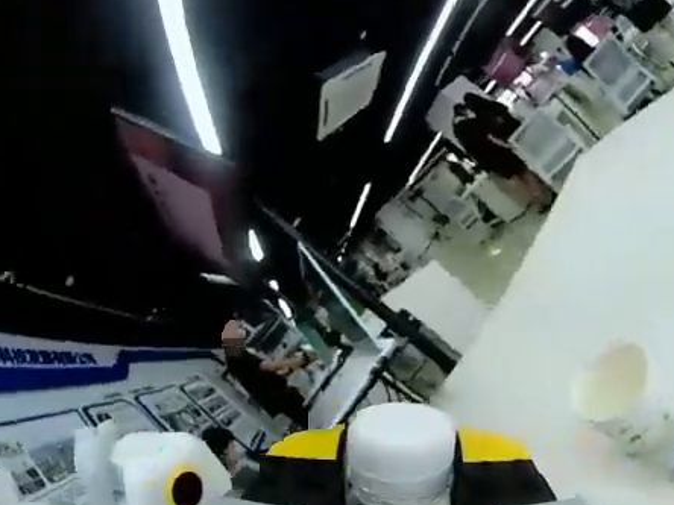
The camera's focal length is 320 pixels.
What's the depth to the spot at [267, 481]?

Close to 0.06 meters.

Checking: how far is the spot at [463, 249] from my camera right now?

Around 5.19 meters.

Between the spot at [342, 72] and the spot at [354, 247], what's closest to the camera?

Going with the spot at [342, 72].

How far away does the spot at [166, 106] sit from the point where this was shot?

1.93 meters, roughly.

